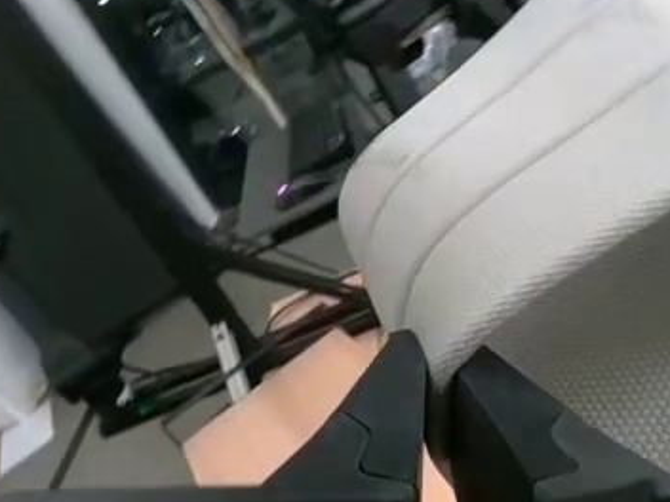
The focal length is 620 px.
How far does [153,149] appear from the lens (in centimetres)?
380.4

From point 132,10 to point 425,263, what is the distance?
425.5cm

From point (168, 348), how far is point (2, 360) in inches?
35.46

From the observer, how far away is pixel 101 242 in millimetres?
3307

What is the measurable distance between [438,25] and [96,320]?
10.611 ft

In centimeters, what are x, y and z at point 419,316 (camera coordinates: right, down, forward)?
(1.4, 1.1, 10.2)

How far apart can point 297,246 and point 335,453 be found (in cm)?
122.7

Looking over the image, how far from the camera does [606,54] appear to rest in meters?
0.102

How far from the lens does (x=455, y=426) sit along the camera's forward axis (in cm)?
8.7

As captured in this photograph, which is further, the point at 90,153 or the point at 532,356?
the point at 90,153

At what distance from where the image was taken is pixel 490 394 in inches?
3.06

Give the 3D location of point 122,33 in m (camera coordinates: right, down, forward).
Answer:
(-1.277, -1.322, 3.831)

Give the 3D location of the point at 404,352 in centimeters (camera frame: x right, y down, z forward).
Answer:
(1.1, 1.6, 9.4)

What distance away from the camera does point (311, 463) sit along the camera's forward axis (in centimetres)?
6.2

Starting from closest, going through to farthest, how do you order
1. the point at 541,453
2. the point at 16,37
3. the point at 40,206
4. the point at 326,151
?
1. the point at 541,453
2. the point at 16,37
3. the point at 326,151
4. the point at 40,206

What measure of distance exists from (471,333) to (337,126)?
4.712 feet

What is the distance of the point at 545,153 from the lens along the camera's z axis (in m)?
0.099

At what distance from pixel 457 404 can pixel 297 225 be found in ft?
3.934

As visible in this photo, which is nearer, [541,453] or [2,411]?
[541,453]

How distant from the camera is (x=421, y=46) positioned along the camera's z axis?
0.484 meters

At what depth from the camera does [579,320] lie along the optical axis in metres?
0.136

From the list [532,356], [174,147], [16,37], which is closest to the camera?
[532,356]

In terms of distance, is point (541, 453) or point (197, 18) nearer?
point (541, 453)
